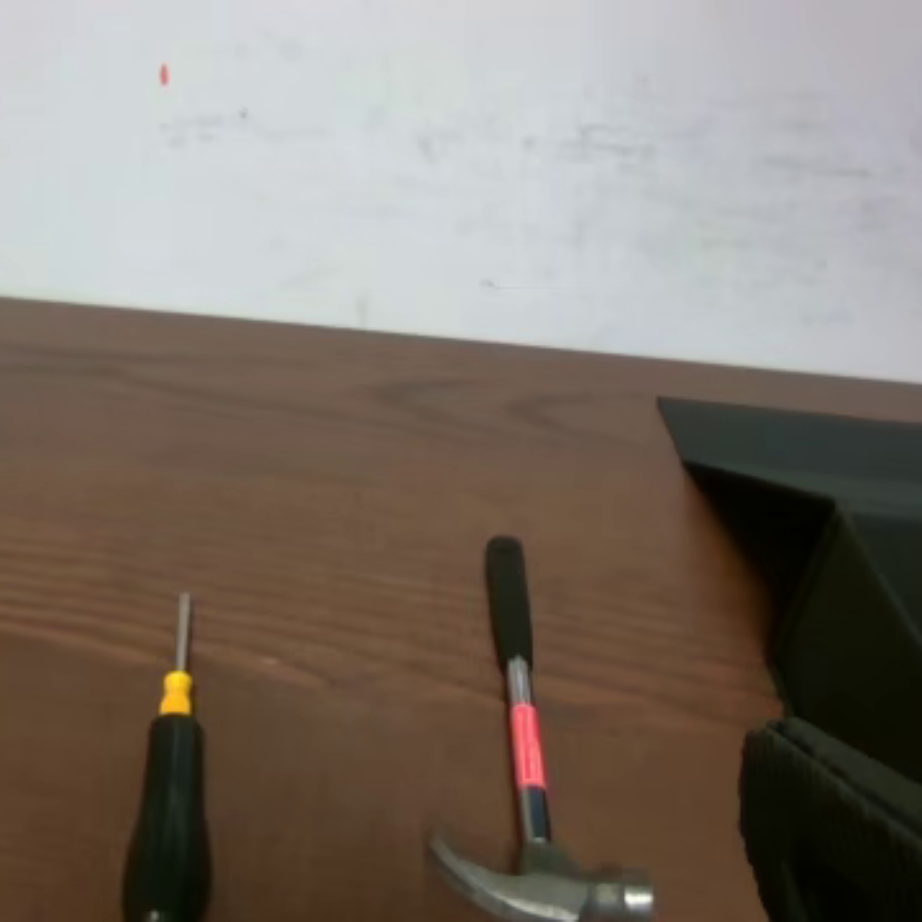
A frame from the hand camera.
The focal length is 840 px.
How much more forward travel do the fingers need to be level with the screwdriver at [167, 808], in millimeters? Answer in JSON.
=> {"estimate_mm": 114}
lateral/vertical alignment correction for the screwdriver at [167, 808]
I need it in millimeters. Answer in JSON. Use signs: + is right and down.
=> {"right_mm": -53, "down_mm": 138}
